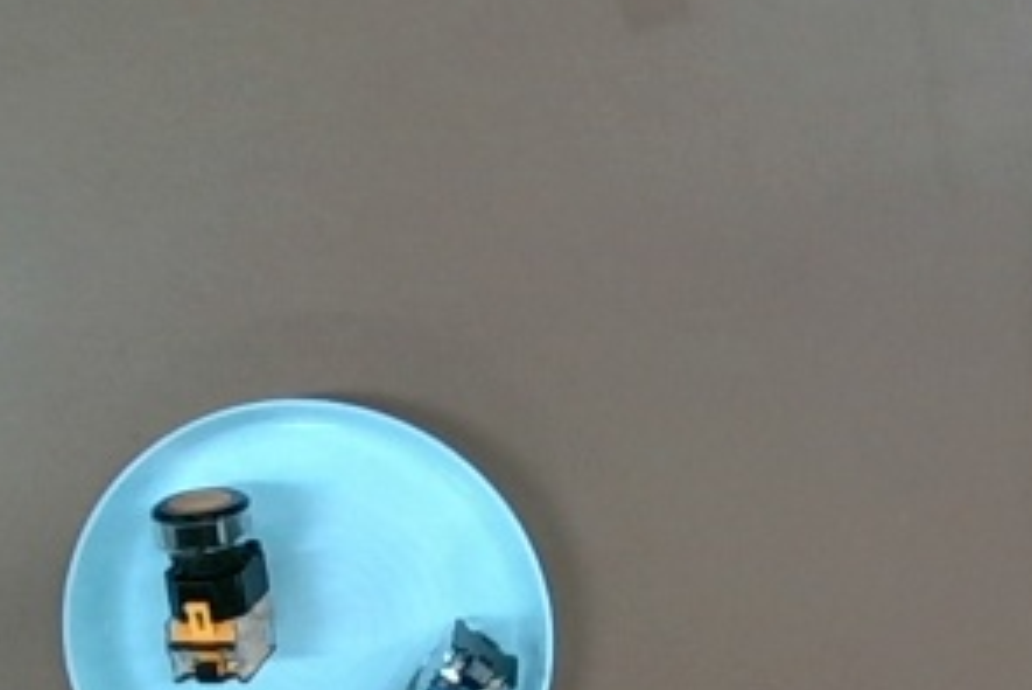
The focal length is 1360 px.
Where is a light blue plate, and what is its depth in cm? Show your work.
Location: (383, 530)
Edges: (64, 633), (550, 633)
Size in pixels = 550 - 64 = 486 px
True size ≈ 18.5 cm
Distance from the camera = focal length * true size / size in pixels = 1360 * 18.5 / 486 = 51.8 cm
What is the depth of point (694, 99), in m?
0.494
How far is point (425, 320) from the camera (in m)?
0.509
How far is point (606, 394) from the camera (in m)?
0.517
